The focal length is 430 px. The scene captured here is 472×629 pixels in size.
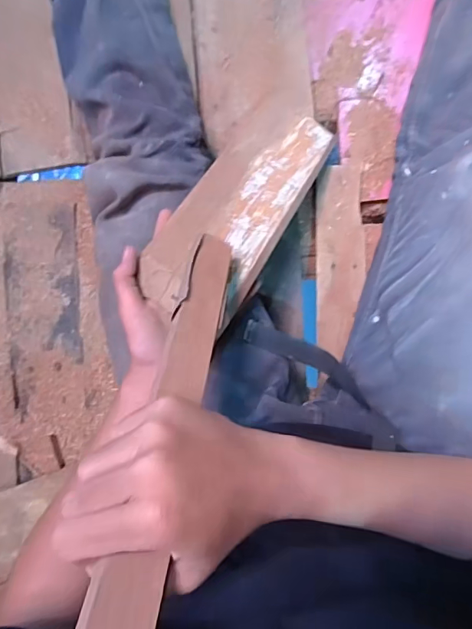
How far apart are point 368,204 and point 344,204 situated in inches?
2.21

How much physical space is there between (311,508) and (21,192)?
0.616 m

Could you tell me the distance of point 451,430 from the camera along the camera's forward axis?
0.382 meters

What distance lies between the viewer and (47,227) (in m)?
0.668

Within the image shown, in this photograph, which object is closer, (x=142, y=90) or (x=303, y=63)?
(x=142, y=90)

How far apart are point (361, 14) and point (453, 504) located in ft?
2.161

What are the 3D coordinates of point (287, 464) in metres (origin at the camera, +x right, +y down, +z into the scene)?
(0.032, 0.091, 0.250)

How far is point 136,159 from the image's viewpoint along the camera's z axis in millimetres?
498

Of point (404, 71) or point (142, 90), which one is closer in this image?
point (142, 90)

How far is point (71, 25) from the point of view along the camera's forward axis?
0.582 metres

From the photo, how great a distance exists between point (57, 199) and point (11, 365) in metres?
0.250

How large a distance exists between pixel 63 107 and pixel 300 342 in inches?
19.27

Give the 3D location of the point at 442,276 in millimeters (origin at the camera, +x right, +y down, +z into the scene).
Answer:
(211, -36, 418)

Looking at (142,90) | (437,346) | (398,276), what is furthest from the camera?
(142,90)

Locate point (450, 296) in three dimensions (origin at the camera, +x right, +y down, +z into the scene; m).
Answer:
(0.217, -0.016, 0.412)

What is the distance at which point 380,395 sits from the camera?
1.340 ft

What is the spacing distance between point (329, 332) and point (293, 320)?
55mm

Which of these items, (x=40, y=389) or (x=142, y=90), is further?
(x=40, y=389)

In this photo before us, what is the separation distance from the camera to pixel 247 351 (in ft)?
1.495

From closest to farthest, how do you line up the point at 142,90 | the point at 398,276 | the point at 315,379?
the point at 398,276, the point at 142,90, the point at 315,379

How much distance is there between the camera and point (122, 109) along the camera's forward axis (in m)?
0.530

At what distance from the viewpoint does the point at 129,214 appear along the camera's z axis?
1.572 ft

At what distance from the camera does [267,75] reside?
630mm
